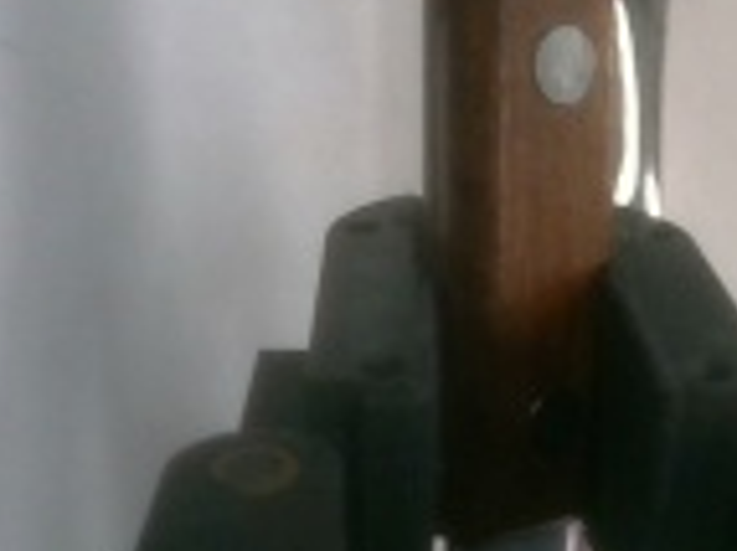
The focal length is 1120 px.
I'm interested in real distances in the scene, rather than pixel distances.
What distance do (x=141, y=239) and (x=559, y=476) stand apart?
61mm

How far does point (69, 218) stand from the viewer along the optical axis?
0.122 meters

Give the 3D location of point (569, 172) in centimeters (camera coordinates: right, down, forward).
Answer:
(1.4, -0.7, 7.7)

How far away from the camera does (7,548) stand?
114 mm

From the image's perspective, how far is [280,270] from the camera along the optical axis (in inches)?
5.28

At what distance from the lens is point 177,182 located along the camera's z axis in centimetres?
12.9

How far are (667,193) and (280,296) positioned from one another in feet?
0.222

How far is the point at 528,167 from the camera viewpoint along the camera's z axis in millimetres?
76

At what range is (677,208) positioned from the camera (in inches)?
6.69

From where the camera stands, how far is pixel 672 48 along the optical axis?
0.572 ft

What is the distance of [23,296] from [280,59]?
0.043 meters

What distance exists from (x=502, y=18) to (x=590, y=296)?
0.021 metres

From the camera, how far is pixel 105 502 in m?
0.120

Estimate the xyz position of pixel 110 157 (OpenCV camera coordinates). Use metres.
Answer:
(-0.029, -0.013, 0.125)

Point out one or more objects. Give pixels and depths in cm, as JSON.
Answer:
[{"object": "fork", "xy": [523, 84], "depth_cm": 7.4}]
